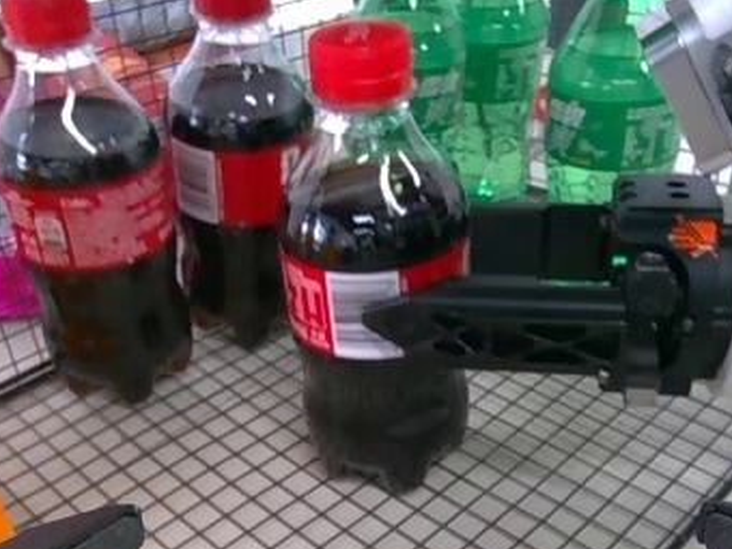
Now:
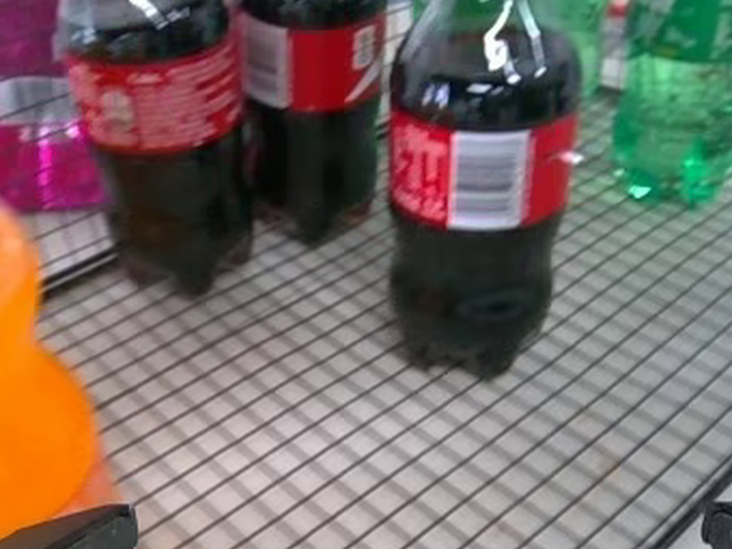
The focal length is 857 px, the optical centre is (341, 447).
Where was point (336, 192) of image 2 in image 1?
[272, 299]
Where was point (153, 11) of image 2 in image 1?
[83, 141]
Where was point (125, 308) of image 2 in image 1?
[64, 418]
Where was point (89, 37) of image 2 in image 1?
[21, 166]
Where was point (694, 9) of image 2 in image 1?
[602, 124]
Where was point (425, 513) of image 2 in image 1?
out of view
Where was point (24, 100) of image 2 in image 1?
out of view
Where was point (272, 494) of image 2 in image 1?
out of view
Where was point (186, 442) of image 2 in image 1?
out of view
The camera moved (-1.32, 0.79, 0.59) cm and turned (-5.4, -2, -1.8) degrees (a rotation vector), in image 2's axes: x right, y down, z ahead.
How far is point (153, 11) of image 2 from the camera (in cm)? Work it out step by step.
In image 1: (83, 141)
Lens distortion: small
With the camera's turn undone = (83, 141) rotated by (5.4, 2, 1.8) degrees = (117, 42)
Disparity in x = 117 - 153 = -36 px
Pixels from centre = 117 - 341 = -224 px
Depth = (focal length * move right - pixels from centre * move ahead) / disparity = (857 * (-1.32) - (-224) * 0.59) / (-36) = (-1131.24 - (-132.16)) / (-36) = -999.08 / (-36) = 27.8 cm
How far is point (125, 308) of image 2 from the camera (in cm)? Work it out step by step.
In image 1: (64, 418)
Lens distortion: small
With the camera's turn undone = (64, 418) rotated by (5.4, 2, 1.8) degrees = (97, 329)
Disparity in x = 97 - 125 = -28 px
Pixels from centre = 97 - 341 = -244 px
Depth = (focal length * move right - pixels from centre * move ahead) / disparity = (857 * (-1.32) - (-244) * 0.59) / (-28) = (-1131.24 - (-143.96)) / (-28) = -987.28 / (-28) = 35.3 cm
